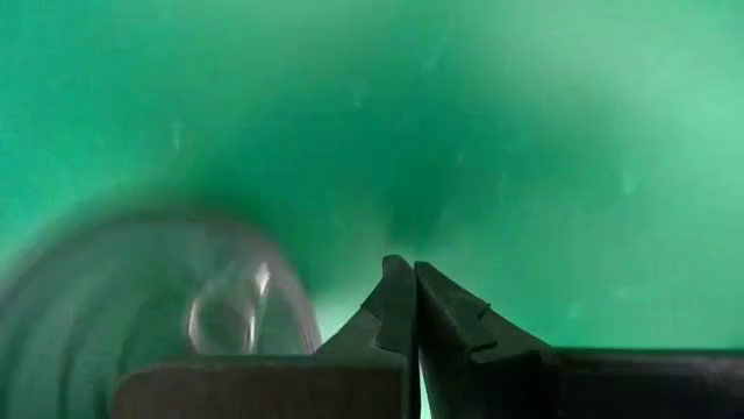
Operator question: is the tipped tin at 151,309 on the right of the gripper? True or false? false
